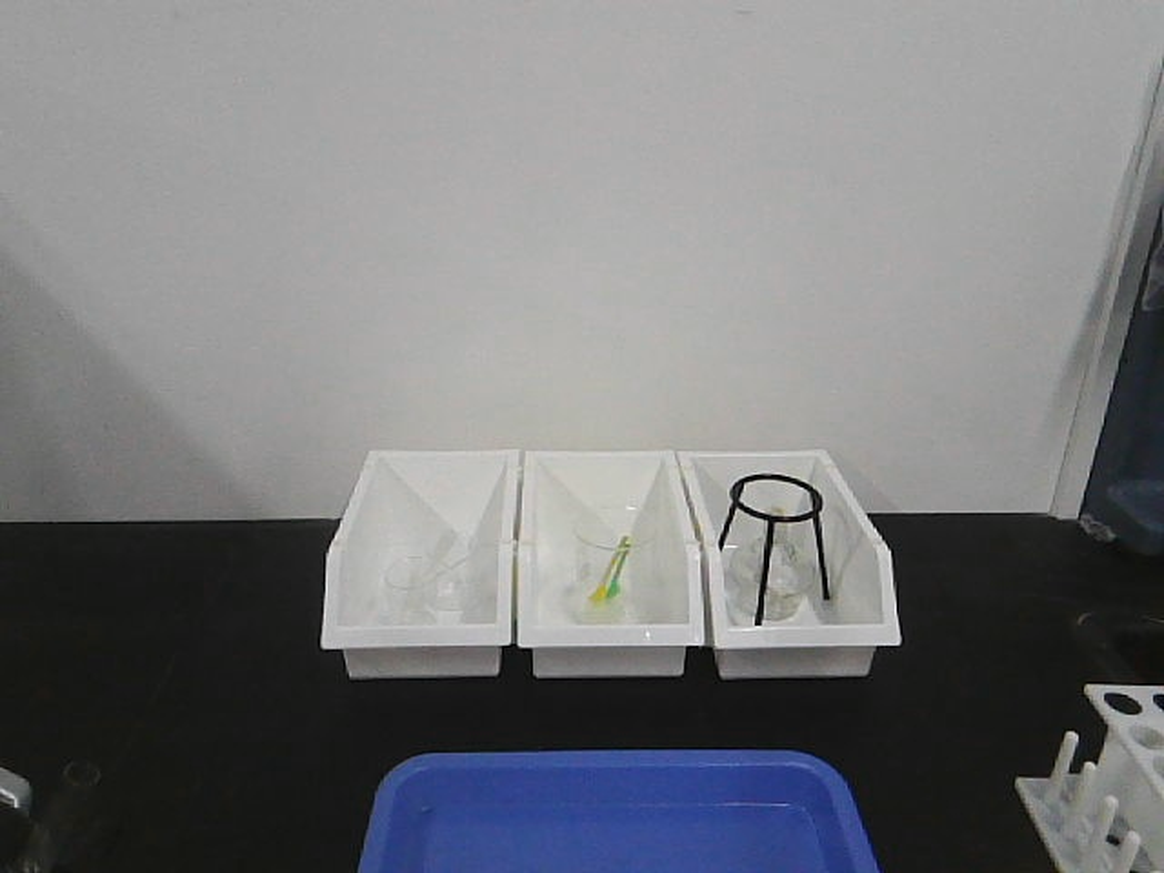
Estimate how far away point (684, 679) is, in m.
0.770
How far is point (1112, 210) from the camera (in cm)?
88.4
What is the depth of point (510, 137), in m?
0.849
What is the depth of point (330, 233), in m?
0.883
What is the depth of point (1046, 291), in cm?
92.4
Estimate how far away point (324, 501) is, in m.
1.009
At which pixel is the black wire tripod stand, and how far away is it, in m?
(757, 477), 0.914 m
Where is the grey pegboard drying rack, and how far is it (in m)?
(1126, 495), 0.968 m
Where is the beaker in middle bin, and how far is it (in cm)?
(604, 550), 93.6 cm
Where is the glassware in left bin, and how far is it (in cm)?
(417, 588), 87.5 cm
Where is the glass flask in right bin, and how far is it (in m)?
(790, 592), 0.858 m
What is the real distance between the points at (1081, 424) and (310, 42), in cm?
87.5
